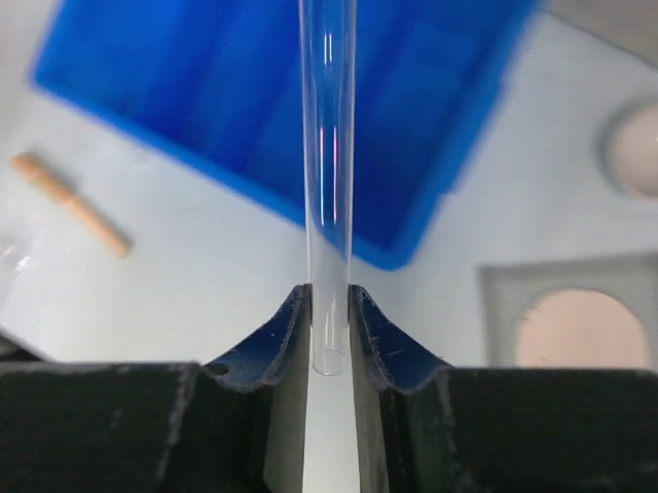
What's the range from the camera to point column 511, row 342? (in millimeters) 294 millimeters
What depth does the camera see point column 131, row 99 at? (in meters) 0.397 meters
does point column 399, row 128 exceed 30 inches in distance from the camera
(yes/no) no
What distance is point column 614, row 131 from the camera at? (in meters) 0.283 meters
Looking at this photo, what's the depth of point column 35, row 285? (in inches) 16.8 inches
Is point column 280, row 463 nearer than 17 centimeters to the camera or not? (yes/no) yes
